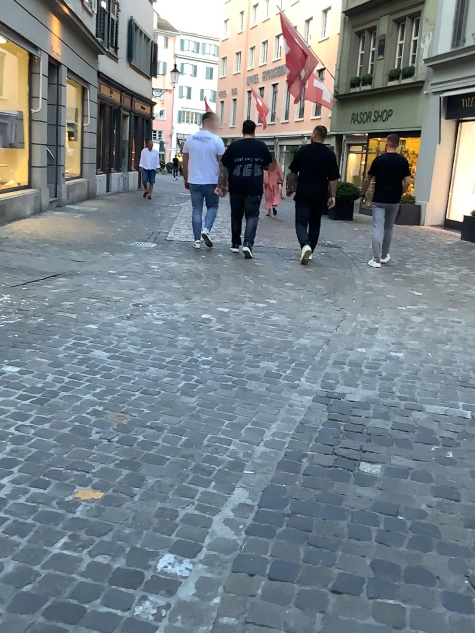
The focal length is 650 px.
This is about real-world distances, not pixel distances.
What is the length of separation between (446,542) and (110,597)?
115 centimetres

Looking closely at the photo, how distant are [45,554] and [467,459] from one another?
1851mm

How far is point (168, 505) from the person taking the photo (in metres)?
2.40

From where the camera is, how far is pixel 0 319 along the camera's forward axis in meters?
4.48

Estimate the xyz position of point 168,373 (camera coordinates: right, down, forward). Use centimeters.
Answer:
(-40, 33, 377)

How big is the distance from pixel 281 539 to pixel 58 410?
1.36m

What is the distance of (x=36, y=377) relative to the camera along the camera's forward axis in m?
3.50

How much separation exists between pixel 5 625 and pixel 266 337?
3.14 meters

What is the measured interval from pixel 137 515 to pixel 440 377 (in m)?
2.41

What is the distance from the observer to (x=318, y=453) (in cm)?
294

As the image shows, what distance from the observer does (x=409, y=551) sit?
220 cm

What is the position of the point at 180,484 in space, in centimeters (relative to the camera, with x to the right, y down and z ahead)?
(-22, 65, 257)

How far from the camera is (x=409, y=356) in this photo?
4488 millimetres

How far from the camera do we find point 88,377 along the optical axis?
3584mm

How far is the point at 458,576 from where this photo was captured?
209 cm

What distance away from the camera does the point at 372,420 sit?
11.0ft

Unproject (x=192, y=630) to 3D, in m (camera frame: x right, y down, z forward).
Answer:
(-0.12, 0.85, 1.80)

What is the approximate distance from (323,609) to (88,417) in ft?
5.10
